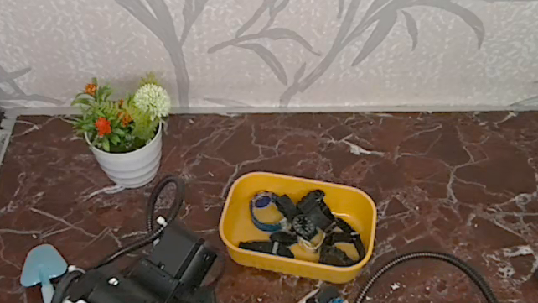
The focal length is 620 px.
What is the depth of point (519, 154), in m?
1.17
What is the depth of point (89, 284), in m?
0.58
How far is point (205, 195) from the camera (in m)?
1.10
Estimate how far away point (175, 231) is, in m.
0.65
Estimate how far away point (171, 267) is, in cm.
63.2
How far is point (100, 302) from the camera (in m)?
0.58
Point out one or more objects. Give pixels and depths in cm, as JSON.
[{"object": "white ribbed flower pot", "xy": [137, 166], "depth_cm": 106.4}, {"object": "artificial green flower plant", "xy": [113, 123], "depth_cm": 100.4}]
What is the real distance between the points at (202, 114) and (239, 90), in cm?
8.8
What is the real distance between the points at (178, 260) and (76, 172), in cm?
57.4
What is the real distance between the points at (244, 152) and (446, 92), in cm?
43.4
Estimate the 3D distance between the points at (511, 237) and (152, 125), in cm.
64.2
